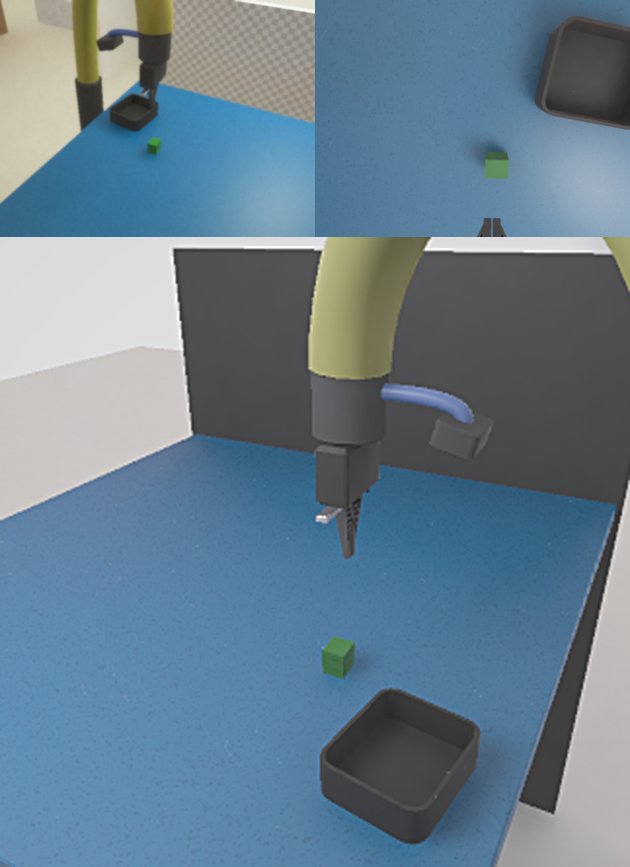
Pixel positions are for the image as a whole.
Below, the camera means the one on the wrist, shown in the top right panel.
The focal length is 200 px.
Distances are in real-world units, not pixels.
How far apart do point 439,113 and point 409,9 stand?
0.405ft

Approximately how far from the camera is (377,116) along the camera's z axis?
10.91 inches

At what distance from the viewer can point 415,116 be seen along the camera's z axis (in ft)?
0.894

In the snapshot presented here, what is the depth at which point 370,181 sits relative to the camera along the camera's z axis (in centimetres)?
29.5

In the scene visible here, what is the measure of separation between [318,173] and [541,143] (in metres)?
0.313

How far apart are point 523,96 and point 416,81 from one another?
136mm

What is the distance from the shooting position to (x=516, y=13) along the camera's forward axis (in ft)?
0.789

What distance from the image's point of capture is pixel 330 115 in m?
0.282

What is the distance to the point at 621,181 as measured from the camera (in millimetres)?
263

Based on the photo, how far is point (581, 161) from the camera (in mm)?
263

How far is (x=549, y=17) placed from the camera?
0.780 ft

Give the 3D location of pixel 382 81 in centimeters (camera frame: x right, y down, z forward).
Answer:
(-11.1, -4.4, 26.8)

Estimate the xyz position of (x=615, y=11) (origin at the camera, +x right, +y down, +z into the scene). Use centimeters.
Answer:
(16.7, -12.4, 23.0)

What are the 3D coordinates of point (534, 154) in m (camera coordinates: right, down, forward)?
(0.086, 0.049, 0.267)

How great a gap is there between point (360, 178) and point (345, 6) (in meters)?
0.216

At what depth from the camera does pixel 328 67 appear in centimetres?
27.1
